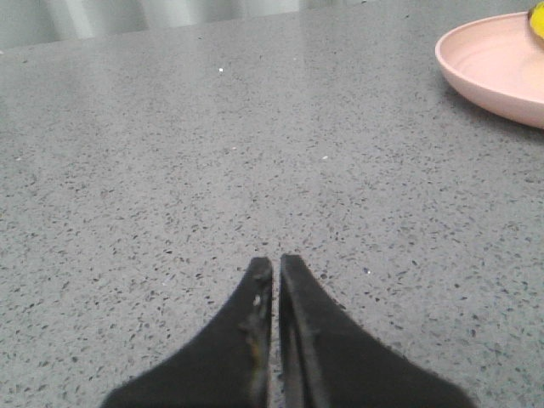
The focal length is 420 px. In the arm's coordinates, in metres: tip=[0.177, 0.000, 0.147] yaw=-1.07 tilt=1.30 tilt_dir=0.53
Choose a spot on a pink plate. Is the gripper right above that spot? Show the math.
Pink plate: pixel (490, 59)
Going straight down, the gripper lands at: (278, 385)
Offset right in the image ≈ 0.173 m
Offset up in the image ≈ 0.259 m
Image right, in the arm's axes = (cos(yaw), sin(yaw)) = (cos(-1.07), sin(-1.07)) = (0.480, -0.877)
Image up, in the arm's axes = (-sin(yaw), cos(yaw)) = (0.877, 0.480)
Move = offset right * image right + offset up * image up = 0.173 * (0.480, -0.877) + 0.259 * (0.877, 0.480) = (0.310, -0.027) m
Target = tip + move = (0.177, 0.000) + (0.310, -0.027) = (0.487, -0.027) m
Length of the move = sqrt(0.310^2 + (-0.027)^2) = 0.311 m
Lined up (within 0.02 m)? 0.311 >= 0.02, so no
